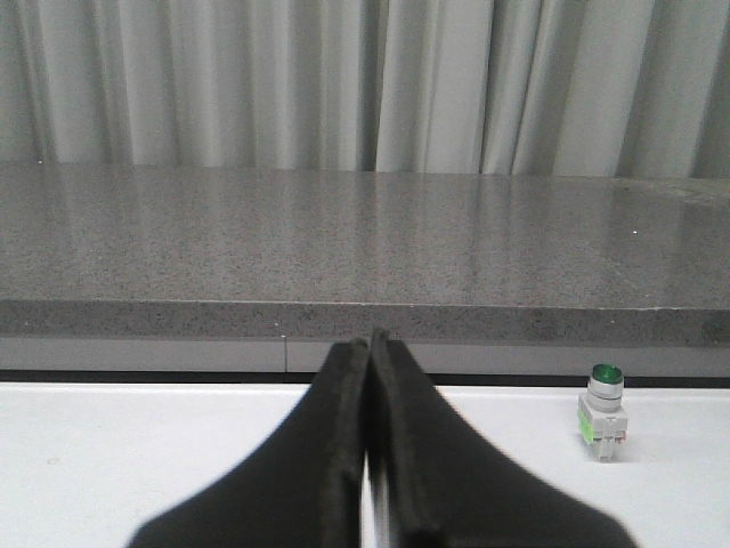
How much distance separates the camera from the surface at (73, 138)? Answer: 115.4 cm.
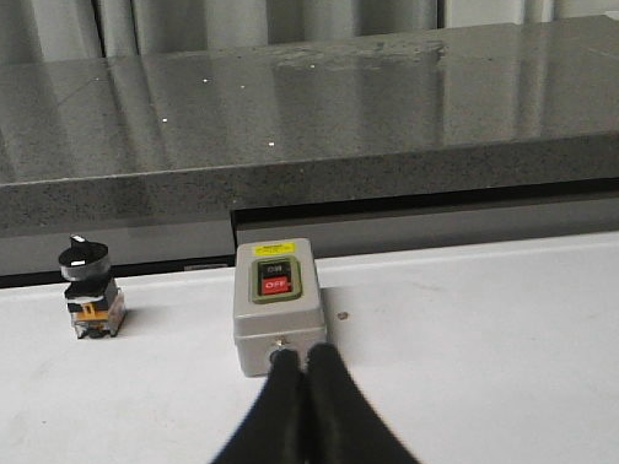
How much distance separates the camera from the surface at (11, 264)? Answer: 52.1 cm.
